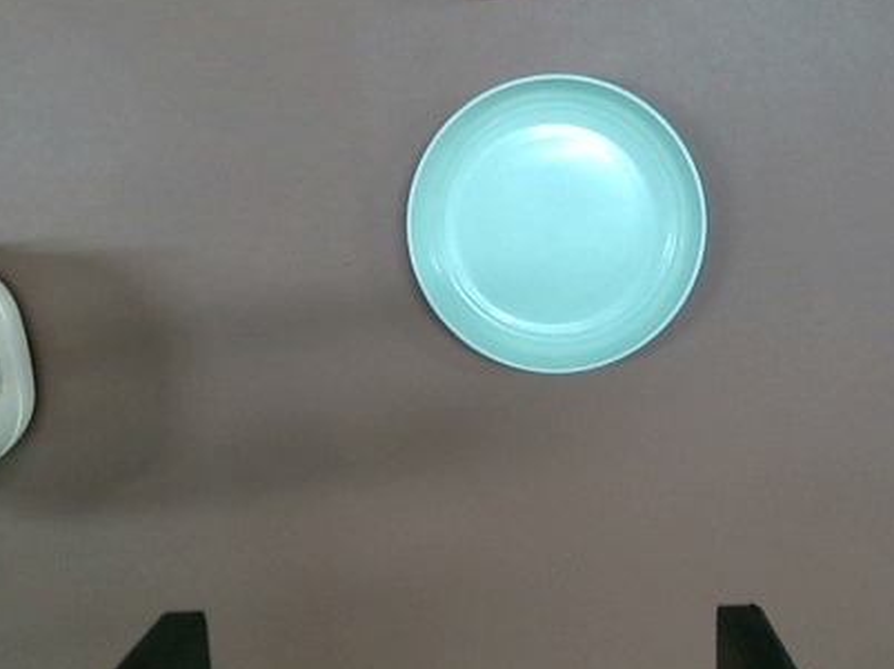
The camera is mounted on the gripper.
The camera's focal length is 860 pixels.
(1) Lining up with the green plate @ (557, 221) — what's the left/right and up/down move for the gripper in inches?
Solution: right: 1.1 inches, up: 2.2 inches
(2) Would a 9.2 inches advance of the TCP along its approach vector fall short of the green plate?
Solution: yes
